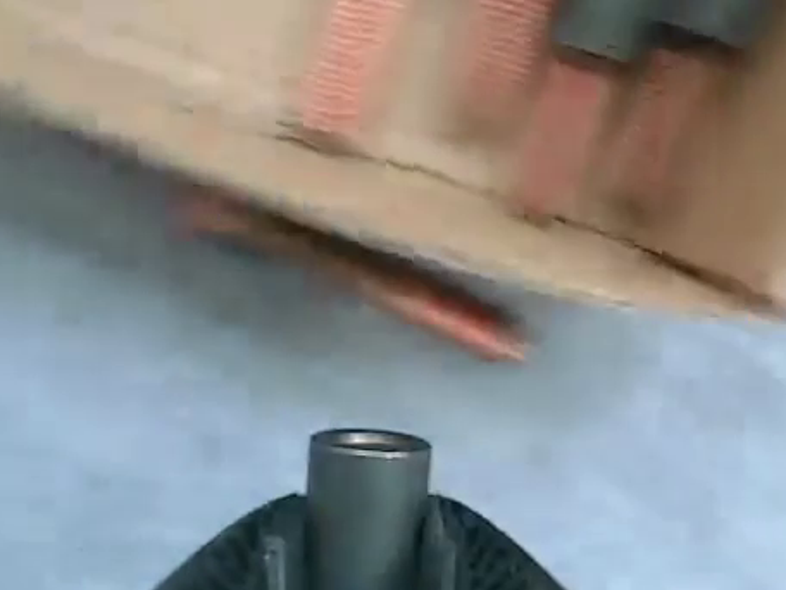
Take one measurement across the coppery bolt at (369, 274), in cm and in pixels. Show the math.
True span ≈ 8.0 cm
Edges: (177, 190), (526, 343)
Span in pixels = √((526 - 177)² + (343 - 190)²) = 381 px
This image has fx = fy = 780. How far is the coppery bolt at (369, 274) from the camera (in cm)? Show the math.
Depth = focal length × true span / span in pixels = 780 × 8.0 / 381 = 16.4 cm
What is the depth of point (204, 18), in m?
0.155
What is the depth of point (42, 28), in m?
0.156
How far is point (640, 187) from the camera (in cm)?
15.6
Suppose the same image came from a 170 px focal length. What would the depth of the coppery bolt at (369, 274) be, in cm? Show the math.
Depth = focal length × true span / span in pixels = 170 × 8.0 / 381 = 3.6 cm
